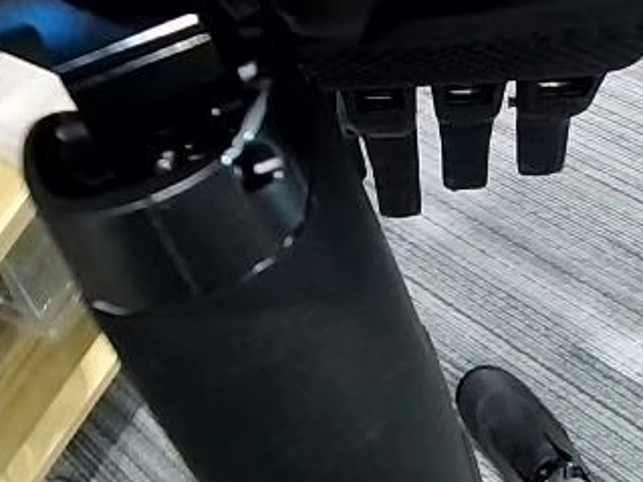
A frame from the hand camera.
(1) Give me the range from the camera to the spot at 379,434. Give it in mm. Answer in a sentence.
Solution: The spot at 379,434 lies at roughly 75 mm from the camera.
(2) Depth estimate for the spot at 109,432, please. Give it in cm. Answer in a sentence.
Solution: The camera is separated from the spot at 109,432 by 69.6 cm.
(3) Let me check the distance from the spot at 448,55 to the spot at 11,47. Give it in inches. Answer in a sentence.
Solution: The actual distance between the spot at 448,55 and the spot at 11,47 is close to 1.7 in.
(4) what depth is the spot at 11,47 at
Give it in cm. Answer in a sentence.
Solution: The camera is separated from the spot at 11,47 by 6.4 cm.
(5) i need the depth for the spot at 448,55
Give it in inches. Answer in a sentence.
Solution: The range from the camera to the spot at 448,55 is 2.4 in.
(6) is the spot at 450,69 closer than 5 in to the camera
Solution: Yes.
